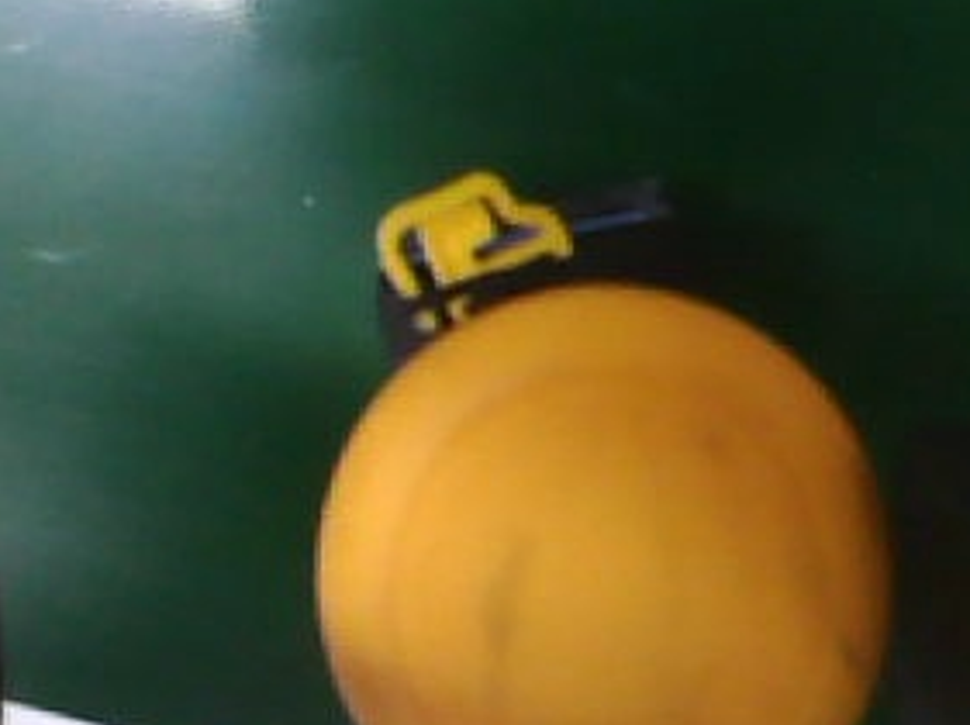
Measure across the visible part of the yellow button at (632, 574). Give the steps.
Real span ≈ 3.8 cm
Edge pixels: (319, 574), (888, 574)
Span in the image = 888 − 319 = 569 px
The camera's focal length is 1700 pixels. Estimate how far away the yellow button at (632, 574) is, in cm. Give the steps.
Distance from the camera = focal length × real span / span in the image = 1700 × 3.8 / 569 = 11.4 cm
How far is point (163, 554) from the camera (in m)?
0.19
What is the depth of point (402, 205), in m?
0.18
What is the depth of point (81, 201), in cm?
18.3
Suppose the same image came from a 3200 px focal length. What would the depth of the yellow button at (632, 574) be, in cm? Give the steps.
Distance from the camera = focal length × real span / span in the image = 3200 × 3.8 / 569 = 21.4 cm
